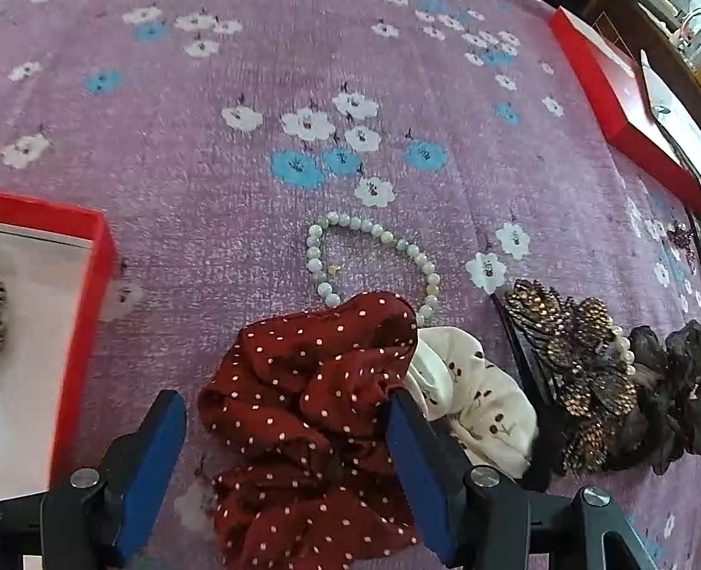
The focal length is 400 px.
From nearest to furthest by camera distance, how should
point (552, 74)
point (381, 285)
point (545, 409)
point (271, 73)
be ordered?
point (545, 409) < point (381, 285) < point (271, 73) < point (552, 74)

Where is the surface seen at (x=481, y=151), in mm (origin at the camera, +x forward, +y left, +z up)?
(238, -86, 84)

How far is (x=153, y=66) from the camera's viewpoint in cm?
18.7

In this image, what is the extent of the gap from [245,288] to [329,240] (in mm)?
44

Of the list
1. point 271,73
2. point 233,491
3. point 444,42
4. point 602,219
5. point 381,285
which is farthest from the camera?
point 444,42

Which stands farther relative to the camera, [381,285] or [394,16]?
[394,16]

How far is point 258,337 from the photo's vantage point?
131 mm

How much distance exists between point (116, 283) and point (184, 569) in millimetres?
116

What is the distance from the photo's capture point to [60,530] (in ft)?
0.157

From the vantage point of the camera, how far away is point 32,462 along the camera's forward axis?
10.0 centimetres

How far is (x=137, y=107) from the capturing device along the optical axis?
0.174 meters

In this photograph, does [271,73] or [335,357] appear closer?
[335,357]

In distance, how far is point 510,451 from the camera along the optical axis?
131 millimetres

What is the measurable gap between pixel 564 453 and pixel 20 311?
23.8cm

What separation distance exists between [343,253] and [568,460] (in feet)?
0.471

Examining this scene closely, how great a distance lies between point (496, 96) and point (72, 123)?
11.37 inches

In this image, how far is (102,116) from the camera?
165 mm

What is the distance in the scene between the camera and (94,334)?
0.129 metres

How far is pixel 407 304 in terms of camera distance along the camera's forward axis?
5.35 inches

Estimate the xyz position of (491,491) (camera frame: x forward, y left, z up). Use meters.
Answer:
(0.072, -0.031, -0.042)

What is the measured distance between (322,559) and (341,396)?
54 mm

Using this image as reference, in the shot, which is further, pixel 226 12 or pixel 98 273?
pixel 226 12

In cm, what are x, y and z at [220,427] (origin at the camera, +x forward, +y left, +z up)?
(11.9, 4.1, -4.6)
